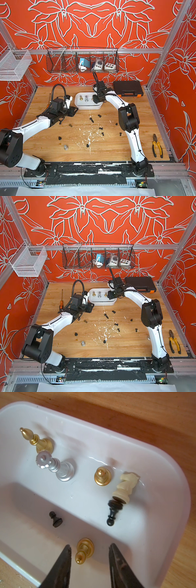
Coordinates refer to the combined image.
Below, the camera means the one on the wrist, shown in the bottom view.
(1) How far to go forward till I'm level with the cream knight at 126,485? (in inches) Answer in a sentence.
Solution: To be level with the cream knight at 126,485, the gripper must still advance 3.0 inches.
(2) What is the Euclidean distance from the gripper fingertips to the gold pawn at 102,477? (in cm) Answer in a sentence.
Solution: The separation between the fingertips and the gold pawn at 102,477 measures 8.1 centimetres.
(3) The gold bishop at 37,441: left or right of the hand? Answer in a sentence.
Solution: From the hand's current position, the gold bishop at 37,441 is to the left.
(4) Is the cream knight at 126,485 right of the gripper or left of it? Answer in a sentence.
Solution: To reach the cream knight at 126,485, the hand has to go right.
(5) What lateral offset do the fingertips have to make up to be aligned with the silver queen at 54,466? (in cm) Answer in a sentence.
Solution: I need to move sideways to line up with the silver queen at 54,466, and the move is 4.6 centimetres left.
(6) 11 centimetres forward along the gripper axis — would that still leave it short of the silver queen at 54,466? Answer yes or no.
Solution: no
